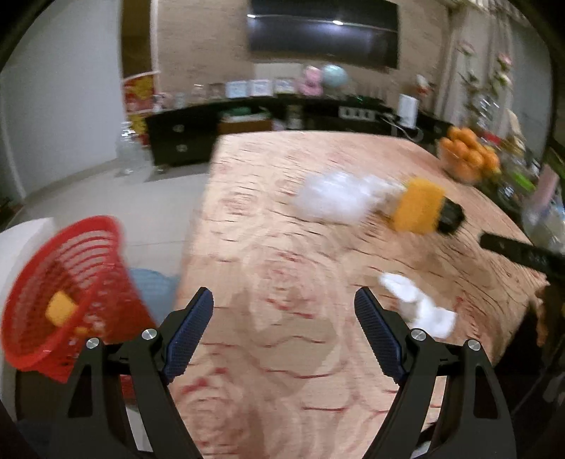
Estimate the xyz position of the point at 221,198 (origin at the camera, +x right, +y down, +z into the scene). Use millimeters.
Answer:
(-92, -55, 320)

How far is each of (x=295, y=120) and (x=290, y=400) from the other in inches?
62.23

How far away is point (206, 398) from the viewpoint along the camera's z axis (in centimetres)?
11.9

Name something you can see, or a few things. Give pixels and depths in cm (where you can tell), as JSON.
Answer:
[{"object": "crumpled clear plastic bag", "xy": [335, 200]}, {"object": "red slatted plastic basket", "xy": [64, 293]}, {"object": "flat orange-yellow wrapper", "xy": [418, 207], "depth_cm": 23.5}, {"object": "desk", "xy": [283, 247], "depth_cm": 24.2}, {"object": "wadded black plastic bag", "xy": [450, 215], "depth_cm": 23.7}, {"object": "crumpled white tissue", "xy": [418, 309], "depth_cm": 15.1}]

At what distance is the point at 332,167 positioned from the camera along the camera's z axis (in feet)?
1.359

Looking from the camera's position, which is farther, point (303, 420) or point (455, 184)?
point (455, 184)

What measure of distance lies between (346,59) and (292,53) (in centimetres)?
44.4

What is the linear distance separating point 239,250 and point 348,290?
4.79 inches

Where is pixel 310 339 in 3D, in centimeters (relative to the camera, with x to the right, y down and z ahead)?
(2.3, 8.4, 16.1)

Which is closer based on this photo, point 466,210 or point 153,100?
point 466,210

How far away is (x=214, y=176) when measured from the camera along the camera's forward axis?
0.379 metres

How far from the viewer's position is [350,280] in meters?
0.208

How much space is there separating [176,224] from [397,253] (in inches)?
36.93

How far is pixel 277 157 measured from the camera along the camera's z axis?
1.464ft

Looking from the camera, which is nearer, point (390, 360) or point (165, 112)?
point (390, 360)

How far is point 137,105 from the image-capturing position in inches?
50.05

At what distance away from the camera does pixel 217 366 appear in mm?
140

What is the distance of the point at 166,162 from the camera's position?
4.207 ft
